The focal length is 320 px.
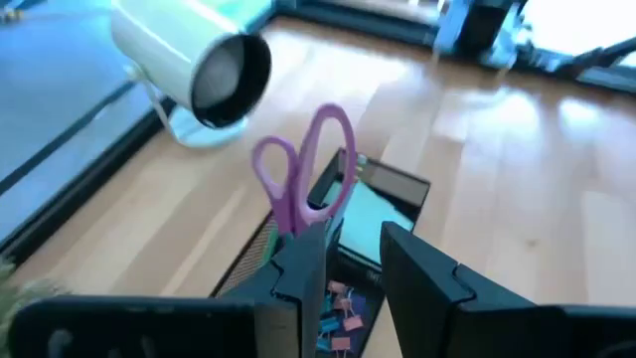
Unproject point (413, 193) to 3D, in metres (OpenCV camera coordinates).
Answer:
(0.105, 0.012, 0.364)

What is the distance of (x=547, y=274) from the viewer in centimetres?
32.0

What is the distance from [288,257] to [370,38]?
22.79 inches

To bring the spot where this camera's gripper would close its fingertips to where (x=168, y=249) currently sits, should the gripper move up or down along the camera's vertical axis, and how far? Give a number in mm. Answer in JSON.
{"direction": "down", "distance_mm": 50}

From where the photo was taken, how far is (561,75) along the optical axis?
49.1cm

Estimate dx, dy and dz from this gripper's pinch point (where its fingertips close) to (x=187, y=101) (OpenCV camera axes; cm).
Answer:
(-13.9, -9.7, 20.1)

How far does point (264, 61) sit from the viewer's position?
1.185 ft

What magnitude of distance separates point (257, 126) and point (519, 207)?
33.9 centimetres

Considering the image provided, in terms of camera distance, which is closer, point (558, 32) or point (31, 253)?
point (31, 253)

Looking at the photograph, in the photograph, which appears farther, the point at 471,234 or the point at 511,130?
the point at 511,130

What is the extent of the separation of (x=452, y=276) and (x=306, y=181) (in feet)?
0.539

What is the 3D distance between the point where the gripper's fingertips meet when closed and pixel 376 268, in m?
0.216

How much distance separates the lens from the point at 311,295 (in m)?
0.070

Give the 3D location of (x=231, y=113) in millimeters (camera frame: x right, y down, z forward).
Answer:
(-102, -78, 367)

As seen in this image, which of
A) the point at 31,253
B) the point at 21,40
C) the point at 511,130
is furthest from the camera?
the point at 21,40

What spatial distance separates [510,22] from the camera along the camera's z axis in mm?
511

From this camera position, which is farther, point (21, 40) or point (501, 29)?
point (21, 40)

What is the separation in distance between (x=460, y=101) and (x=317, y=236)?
17.95 inches

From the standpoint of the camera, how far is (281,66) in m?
0.524

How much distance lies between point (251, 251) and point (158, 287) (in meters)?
0.093

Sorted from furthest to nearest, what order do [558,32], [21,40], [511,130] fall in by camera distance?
[21,40] > [558,32] > [511,130]

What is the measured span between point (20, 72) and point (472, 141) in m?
2.544

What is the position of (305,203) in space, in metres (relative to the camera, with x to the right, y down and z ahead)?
(-0.011, 0.015, 0.231)

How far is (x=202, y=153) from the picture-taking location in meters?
0.409

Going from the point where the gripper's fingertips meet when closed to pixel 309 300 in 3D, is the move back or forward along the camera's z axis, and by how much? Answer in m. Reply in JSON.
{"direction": "back", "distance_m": 0.041}

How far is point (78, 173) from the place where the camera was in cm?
35.9

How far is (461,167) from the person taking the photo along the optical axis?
400 mm
